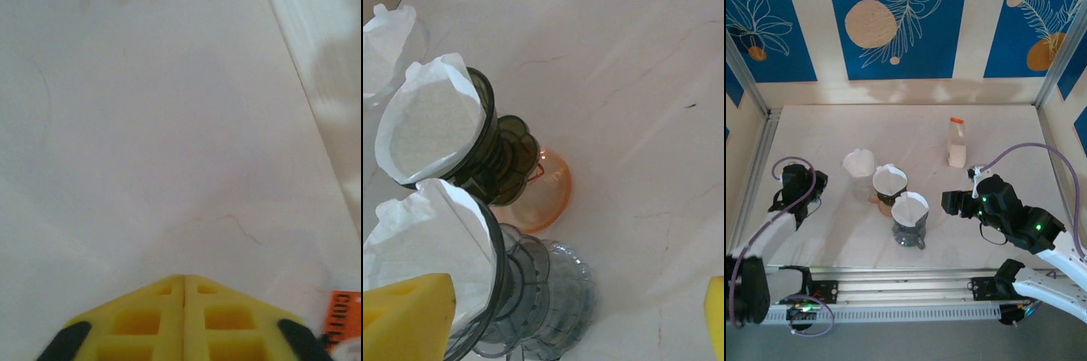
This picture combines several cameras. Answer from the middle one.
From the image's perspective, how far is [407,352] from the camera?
7.5cm

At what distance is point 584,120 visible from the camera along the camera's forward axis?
0.41 meters

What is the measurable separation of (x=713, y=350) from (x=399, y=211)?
0.854 ft

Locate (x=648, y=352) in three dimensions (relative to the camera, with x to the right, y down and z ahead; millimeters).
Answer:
(91, 148, 285)

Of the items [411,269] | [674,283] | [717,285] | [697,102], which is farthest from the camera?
[697,102]

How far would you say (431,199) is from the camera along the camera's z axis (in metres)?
0.21

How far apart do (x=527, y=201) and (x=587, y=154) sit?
88 millimetres

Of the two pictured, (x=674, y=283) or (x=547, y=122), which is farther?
(x=547, y=122)

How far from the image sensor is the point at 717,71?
1.155ft

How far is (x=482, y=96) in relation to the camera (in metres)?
0.25

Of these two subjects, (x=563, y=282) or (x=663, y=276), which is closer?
(x=563, y=282)

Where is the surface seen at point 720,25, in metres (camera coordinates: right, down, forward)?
(0.209, -0.184, 0.372)

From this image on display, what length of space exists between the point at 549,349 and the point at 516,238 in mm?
97

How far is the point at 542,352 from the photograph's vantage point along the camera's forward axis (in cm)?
28.2

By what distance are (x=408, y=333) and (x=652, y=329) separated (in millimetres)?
268

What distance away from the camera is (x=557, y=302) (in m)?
0.26

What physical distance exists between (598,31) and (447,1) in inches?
14.62

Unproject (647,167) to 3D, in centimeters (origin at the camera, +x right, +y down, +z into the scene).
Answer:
(11.1, -1.4, 34.9)

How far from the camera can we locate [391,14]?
31.7cm

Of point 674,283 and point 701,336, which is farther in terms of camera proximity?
point 674,283

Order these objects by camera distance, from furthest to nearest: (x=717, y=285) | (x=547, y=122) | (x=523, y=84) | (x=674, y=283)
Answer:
(x=523, y=84) > (x=547, y=122) > (x=674, y=283) > (x=717, y=285)

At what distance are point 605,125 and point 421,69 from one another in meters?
0.21

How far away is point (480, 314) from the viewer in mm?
180
